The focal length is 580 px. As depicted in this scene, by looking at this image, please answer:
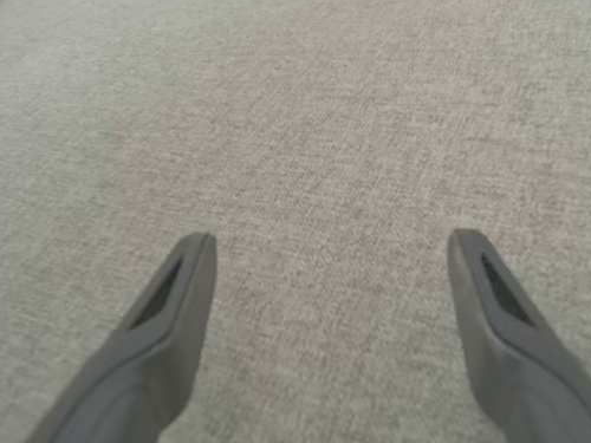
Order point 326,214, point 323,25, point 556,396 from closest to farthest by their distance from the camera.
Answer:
point 556,396 < point 326,214 < point 323,25

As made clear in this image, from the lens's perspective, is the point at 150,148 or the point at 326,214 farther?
the point at 150,148

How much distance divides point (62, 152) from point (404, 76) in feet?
0.345

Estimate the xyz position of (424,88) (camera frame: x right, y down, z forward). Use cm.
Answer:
(3.5, -3.6, 15.3)

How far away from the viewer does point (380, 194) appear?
13.0 cm

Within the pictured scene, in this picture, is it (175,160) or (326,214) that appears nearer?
(326,214)

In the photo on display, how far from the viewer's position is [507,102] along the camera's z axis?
5.51 inches

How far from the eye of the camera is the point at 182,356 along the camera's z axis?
0.292ft

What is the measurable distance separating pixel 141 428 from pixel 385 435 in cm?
3.8

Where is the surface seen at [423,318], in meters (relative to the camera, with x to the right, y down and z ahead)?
(0.023, 0.018, 0.105)

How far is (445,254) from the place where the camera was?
11.3 centimetres

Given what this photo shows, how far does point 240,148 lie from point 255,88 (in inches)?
1.17

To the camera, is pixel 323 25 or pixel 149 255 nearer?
pixel 149 255

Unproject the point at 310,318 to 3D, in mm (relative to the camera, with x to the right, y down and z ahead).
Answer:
(3, 18, 113)

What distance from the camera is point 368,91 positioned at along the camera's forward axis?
0.160 metres

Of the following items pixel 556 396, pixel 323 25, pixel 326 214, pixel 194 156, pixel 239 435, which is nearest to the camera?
pixel 556 396

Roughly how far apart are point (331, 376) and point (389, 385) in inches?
0.41

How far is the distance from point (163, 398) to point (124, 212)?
0.075 meters

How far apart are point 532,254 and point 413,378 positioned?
0.033 metres

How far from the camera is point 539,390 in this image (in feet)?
0.237

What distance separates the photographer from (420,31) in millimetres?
178

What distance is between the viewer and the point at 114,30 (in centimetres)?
25.0

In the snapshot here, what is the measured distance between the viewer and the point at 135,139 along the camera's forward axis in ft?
0.571
